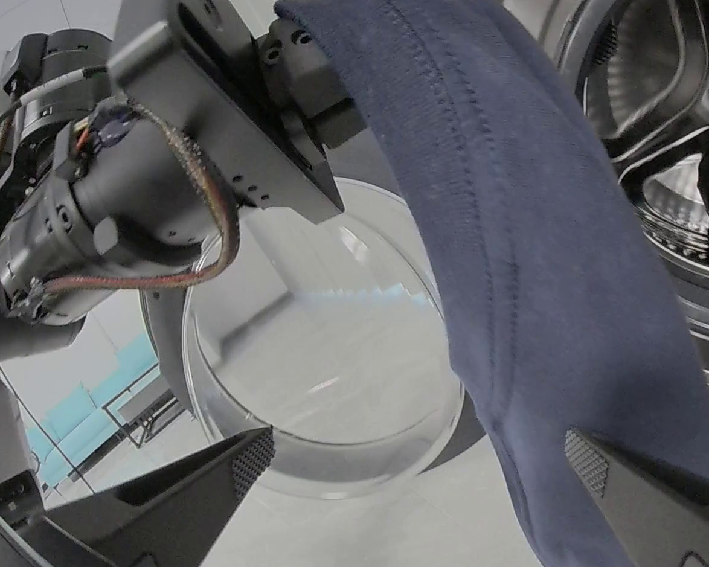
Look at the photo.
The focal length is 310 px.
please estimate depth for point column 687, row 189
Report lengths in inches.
About 12.0 inches.
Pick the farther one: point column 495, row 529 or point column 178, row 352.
Point column 495, row 529.
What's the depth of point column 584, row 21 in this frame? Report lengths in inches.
About 5.5 inches.
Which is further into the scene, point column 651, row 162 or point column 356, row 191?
Point column 651, row 162.
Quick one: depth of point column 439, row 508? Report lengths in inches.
About 21.4 inches.
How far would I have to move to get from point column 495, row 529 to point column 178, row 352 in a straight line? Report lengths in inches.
About 22.5 inches.
